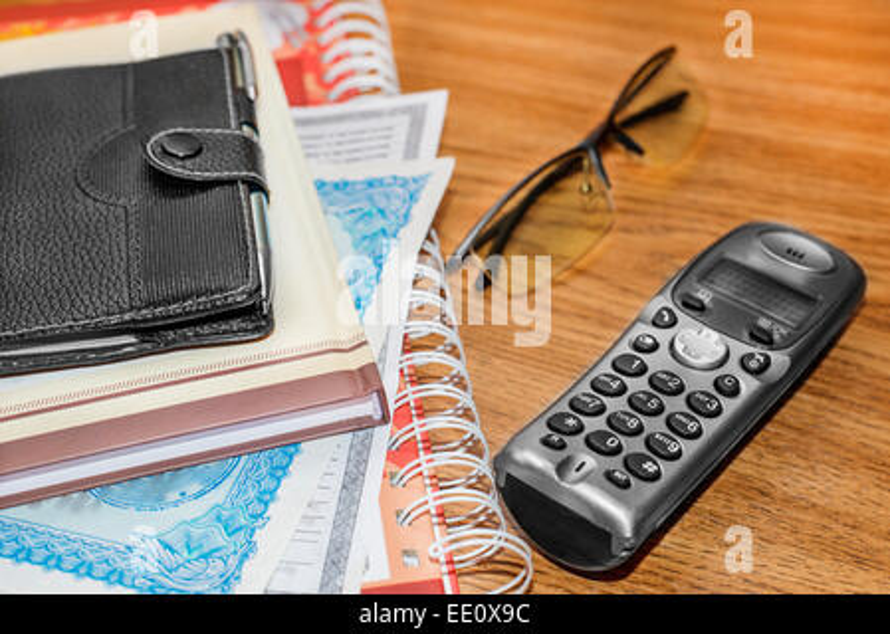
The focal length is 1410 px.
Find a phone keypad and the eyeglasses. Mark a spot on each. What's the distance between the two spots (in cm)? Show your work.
Phone keypad: at (651, 401), depth ≈ 41.7 cm
Eyeglasses: at (583, 183), depth ≈ 51.6 cm
Offset in the image plane ≈ 7.5 cm
Depth offset = 51.6 − 41.7 = 9.9 cm
Total distance = √(offset in the image plane² + depth offset²) = √(7.5² + 9.9²) = 12.4 cm
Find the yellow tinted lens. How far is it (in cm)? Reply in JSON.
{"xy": [548, 224], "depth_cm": 50.7}
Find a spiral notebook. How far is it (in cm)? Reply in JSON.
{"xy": [443, 460], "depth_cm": 42.2}
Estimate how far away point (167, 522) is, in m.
0.409
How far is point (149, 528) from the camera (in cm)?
40.8
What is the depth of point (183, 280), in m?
0.408
